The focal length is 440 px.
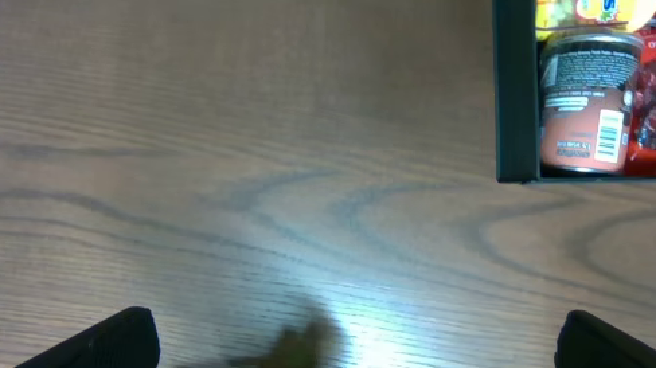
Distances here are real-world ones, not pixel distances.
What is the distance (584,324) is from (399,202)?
0.30m

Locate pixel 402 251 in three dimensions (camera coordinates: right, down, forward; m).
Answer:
(0.066, 0.060, 0.382)

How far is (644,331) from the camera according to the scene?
14.31 inches

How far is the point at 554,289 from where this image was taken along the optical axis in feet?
1.22

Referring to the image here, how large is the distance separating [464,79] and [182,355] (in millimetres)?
351

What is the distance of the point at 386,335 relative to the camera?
1.256 ft

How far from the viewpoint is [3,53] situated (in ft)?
1.36

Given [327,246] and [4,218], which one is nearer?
[327,246]

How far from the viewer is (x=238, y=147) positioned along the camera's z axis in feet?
1.30

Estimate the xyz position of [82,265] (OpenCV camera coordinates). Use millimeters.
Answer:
(-222, 74, 407)

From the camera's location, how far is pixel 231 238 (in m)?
0.40

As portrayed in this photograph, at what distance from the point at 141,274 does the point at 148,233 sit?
0.125 ft

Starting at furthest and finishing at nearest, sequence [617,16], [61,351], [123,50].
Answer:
[123,50], [617,16], [61,351]

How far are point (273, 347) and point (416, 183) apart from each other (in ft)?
0.63

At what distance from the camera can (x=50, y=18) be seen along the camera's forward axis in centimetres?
41.1

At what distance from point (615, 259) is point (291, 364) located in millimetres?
299

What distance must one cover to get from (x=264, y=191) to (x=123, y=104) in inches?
5.99

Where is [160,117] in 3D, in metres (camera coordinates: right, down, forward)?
(-0.150, -0.060, 0.401)

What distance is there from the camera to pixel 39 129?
1.350ft

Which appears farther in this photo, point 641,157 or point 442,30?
point 442,30

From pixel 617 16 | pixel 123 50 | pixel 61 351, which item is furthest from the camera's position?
pixel 123 50

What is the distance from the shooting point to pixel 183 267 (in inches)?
15.70

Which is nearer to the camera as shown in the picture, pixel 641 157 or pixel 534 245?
pixel 641 157
